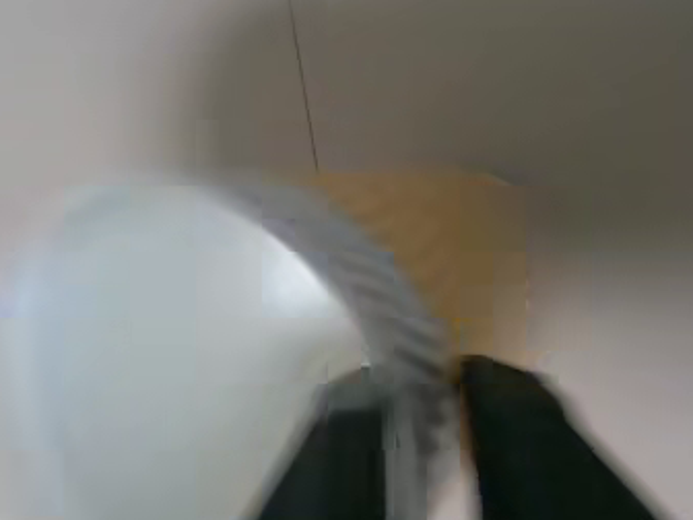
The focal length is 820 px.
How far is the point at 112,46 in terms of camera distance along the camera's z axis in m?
0.224

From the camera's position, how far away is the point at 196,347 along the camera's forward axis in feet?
0.455

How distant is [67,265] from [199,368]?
2.8cm

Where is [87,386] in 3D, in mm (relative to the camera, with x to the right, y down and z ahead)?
(-43, 21, 134)

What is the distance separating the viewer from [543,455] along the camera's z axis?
76mm

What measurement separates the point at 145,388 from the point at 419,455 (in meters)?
0.062

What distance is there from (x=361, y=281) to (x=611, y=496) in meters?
0.038

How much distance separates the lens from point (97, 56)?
22.8 cm

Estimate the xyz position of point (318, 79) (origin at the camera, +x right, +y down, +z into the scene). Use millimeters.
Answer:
(-7, -42, 191)

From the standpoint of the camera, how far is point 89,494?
13.4cm

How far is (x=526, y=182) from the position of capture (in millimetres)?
165

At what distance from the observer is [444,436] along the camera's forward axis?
9.5cm

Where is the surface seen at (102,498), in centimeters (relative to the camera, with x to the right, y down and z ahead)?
(-4.1, 4.0, 13.4)

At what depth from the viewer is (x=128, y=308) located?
133mm

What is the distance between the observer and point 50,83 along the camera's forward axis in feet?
0.792
